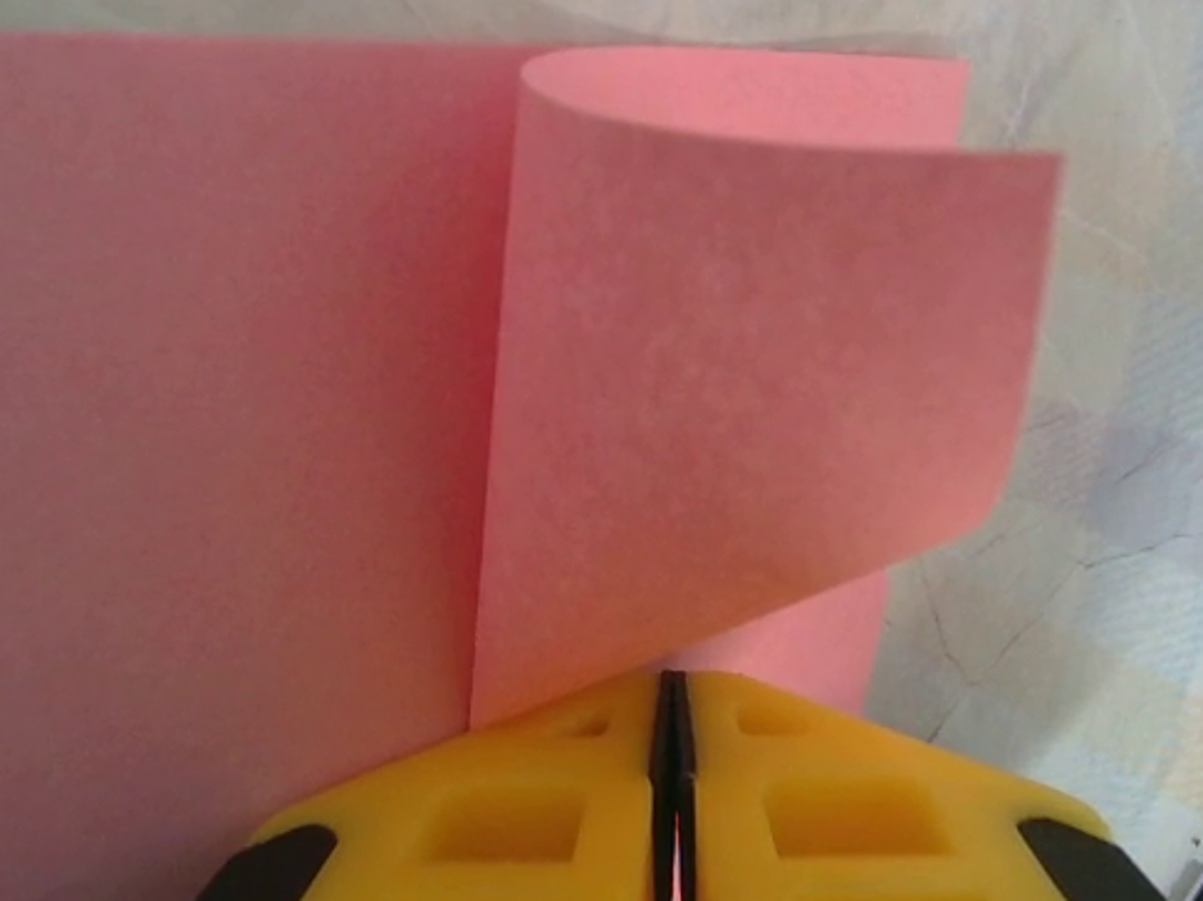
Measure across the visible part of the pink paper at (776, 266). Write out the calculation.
Actual size ≈ 5.4 cm
Endpoints: (750, 618), (793, 55)
Apparent size = √((793 − 750)² + (618 − 55)²) = 565 px
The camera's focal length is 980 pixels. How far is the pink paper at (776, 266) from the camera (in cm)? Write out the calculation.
Depth = focal length × actual size ÷ apparent size = 980 × 5.4 ÷ 565 = 9.4 cm
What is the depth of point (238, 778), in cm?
6.3
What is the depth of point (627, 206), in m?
0.072
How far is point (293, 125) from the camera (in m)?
0.054
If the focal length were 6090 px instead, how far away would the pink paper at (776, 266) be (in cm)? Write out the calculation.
Depth = focal length × actual size ÷ apparent size = 6090 × 5.4 ÷ 565 = 58.2 cm
